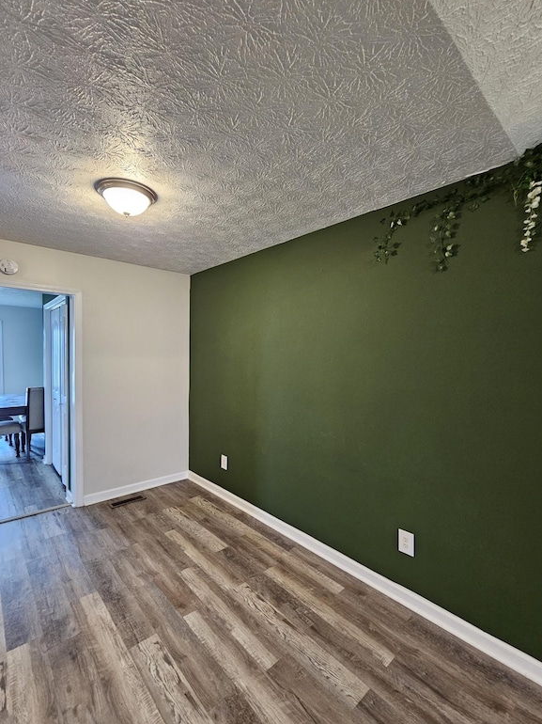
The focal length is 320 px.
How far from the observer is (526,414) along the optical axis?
149 cm

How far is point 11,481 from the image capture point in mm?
3606

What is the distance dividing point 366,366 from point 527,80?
1.43 m

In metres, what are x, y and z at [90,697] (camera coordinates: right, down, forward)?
(-0.77, 1.43, 1.34)

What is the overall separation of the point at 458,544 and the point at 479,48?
207 centimetres

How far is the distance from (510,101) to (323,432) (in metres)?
1.94

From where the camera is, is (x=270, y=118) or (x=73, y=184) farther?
(x=73, y=184)

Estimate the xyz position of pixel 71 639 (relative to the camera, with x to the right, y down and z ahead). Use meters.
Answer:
(-1.02, 1.42, 1.62)

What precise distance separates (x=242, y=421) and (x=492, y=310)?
218 cm

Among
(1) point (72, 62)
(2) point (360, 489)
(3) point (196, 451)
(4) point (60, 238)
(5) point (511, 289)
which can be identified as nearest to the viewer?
(1) point (72, 62)

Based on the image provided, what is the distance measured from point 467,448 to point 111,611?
217cm

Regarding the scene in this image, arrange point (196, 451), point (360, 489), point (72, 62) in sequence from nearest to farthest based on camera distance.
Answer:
point (72, 62)
point (360, 489)
point (196, 451)

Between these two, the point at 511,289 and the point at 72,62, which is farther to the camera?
the point at 511,289

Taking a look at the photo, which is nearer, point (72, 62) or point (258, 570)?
point (72, 62)

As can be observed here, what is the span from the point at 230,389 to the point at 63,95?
2420 millimetres

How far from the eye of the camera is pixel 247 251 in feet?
9.66

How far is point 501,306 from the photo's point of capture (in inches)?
61.7

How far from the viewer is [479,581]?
5.30 ft

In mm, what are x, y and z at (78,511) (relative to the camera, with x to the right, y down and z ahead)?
(-1783, 1392, 2948)

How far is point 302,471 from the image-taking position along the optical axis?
2509 mm

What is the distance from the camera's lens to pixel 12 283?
273 cm

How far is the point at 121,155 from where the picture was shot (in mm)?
1518

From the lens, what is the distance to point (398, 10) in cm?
87
